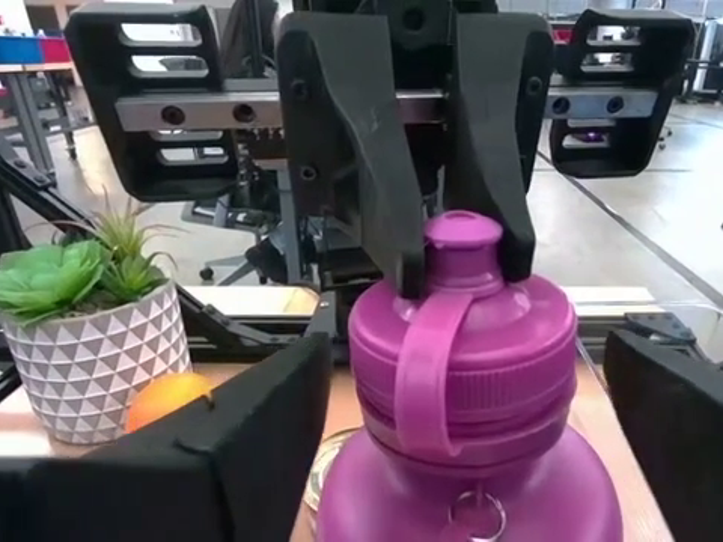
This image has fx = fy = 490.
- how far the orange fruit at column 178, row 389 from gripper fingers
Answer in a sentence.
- The separation between the fingertips and the orange fruit at column 178, row 389 measures 368 mm.
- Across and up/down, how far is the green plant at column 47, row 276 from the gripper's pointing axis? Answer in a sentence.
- The alignment correction needed for the green plant at column 47, row 276 in the gripper's frame is 319 mm left and 90 mm down.
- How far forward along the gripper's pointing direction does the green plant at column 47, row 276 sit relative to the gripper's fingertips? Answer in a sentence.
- The gripper's remaining advance to be level with the green plant at column 47, row 276 is 269 mm.
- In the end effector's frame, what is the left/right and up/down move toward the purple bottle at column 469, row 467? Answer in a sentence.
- Lining up the fingers on the purple bottle at column 469, row 467 means moving them 2 mm left and 18 mm down.
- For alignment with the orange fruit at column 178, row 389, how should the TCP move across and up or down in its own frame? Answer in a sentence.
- In the gripper's own frame, pointing the fingers straight at the orange fruit at column 178, row 389 calls for a shift of 215 mm left and 178 mm down.
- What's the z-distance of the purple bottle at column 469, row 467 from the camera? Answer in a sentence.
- The depth of the purple bottle at column 469, row 467 is 100 mm.
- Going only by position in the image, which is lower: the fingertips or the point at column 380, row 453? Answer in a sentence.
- In the image, the point at column 380, row 453 appears lower than the fingertips.
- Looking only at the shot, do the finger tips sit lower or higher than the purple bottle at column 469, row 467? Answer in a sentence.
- In the shot, the finger tips appear higher than the purple bottle at column 469, row 467.
